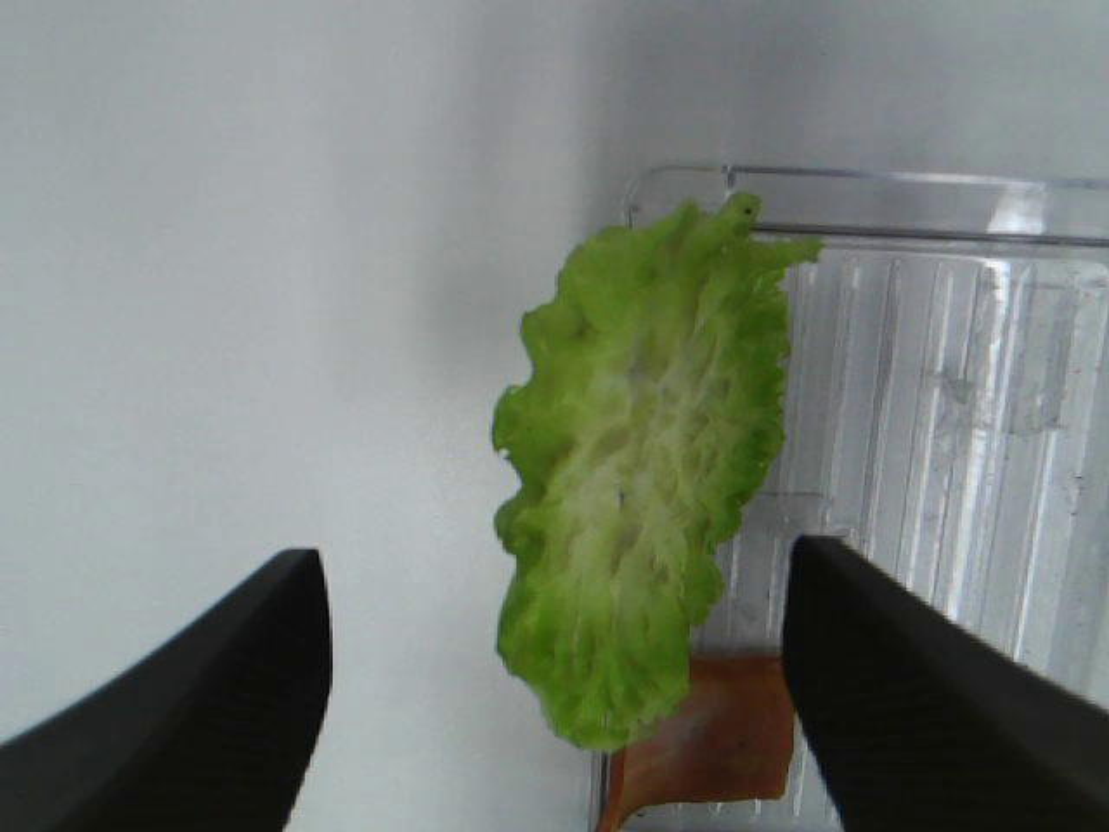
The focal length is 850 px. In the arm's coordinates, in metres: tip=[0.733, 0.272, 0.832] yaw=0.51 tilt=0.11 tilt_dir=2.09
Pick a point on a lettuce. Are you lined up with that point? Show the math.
Lettuce: at (642, 432)
Going straight down, the gripper lands at: (549, 540)
Gap right in the picture: about 0.019 m
Gap up in the picture: about 0.008 m
Picture right, in the arm's axes = (cos(yaw), sin(yaw)) = (cos(0.51), sin(0.51)) = (0.873, 0.488)
Picture up, in the arm's axes = (-sin(yaw), cos(yaw)) = (-0.488, 0.873)
Move = gap right * picture right + gap up * picture up = 0.019 * (0.873, 0.488) + 0.008 * (-0.488, 0.873) = (0.013, 0.016) m
Target = tip + move = (0.733, 0.272) + (0.013, 0.016) = (0.746, 0.288) m
Length of the move = sqrt(0.013^2 + 0.016^2) = 0.021 m
Lined up (within 0.02 m)? 0.021 >= 0.02, so no
